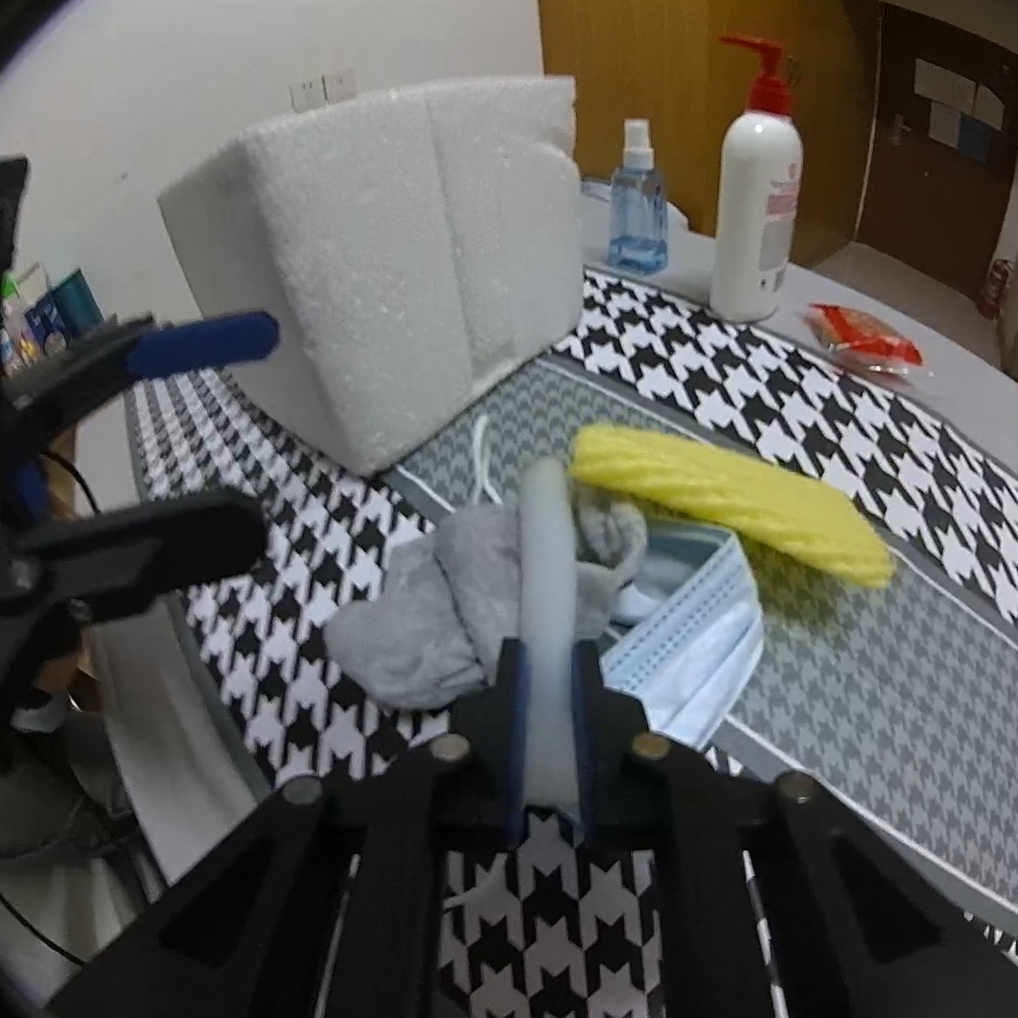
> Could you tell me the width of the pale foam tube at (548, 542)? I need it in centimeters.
1.4 cm.
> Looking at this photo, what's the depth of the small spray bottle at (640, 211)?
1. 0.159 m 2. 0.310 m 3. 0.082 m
2. 0.310 m
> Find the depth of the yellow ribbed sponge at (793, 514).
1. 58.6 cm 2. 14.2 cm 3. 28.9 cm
2. 14.2 cm
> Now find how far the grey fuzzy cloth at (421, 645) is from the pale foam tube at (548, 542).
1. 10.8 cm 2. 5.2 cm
2. 5.2 cm
